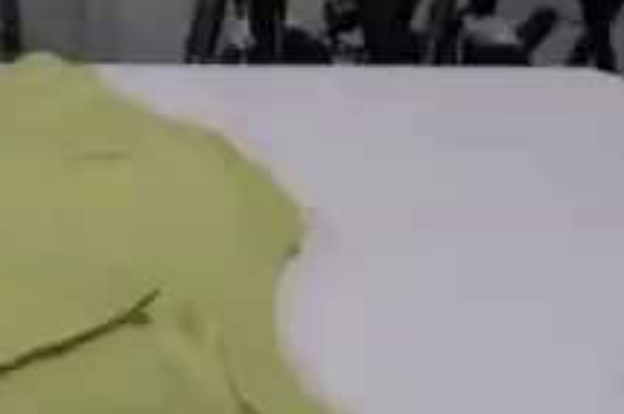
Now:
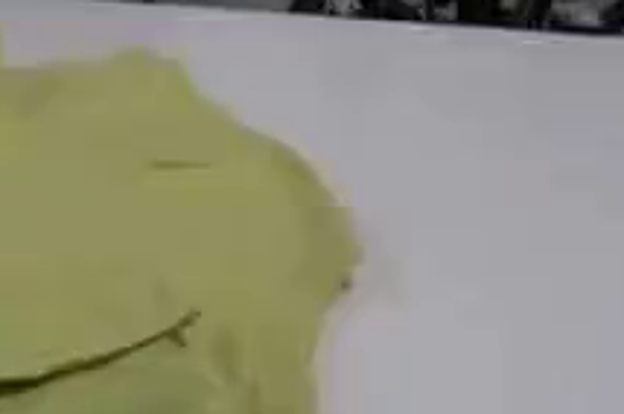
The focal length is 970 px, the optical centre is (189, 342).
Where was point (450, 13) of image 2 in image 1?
[356, 39]
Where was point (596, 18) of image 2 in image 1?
[511, 36]
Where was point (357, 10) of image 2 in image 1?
[254, 43]
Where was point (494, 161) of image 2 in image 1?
[371, 247]
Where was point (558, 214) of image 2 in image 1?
[450, 321]
